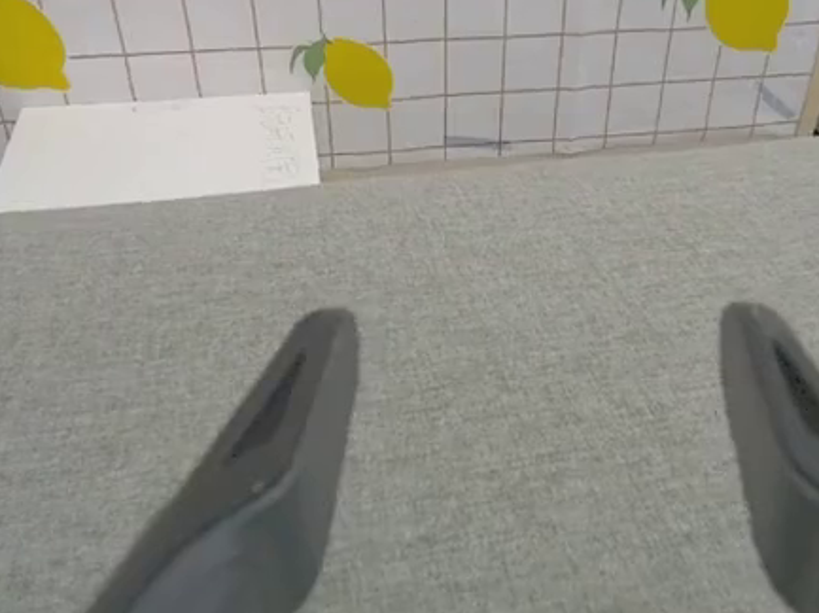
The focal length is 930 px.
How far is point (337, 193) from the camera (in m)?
0.249
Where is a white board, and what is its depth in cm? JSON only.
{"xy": [207, 146], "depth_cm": 65.0}
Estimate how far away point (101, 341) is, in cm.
19.7
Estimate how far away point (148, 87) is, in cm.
68.2
